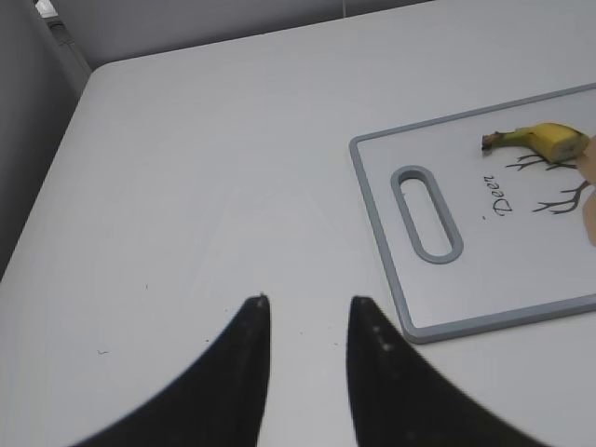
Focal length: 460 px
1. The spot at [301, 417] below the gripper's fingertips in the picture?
yes
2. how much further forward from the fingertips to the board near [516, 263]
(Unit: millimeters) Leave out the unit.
227
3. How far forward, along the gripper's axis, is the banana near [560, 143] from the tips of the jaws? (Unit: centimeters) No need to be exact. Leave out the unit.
29
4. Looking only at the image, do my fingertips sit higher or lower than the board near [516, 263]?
lower
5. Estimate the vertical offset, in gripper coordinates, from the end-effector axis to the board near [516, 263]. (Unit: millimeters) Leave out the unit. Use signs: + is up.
-95
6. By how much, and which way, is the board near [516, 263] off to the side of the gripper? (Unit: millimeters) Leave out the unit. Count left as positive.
-167
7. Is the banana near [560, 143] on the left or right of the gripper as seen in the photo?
right
